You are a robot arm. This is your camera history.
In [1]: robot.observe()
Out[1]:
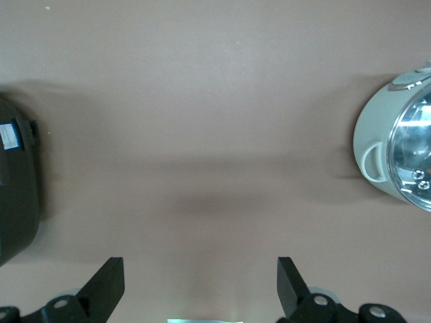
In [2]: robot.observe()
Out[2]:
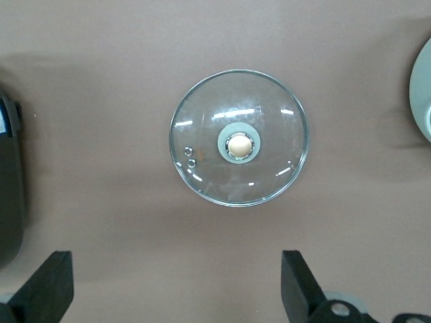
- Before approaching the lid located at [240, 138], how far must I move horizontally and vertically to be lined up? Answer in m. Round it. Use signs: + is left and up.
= (-0.07, 0.00)
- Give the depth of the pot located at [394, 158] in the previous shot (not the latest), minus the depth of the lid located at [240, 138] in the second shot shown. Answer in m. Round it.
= -0.16
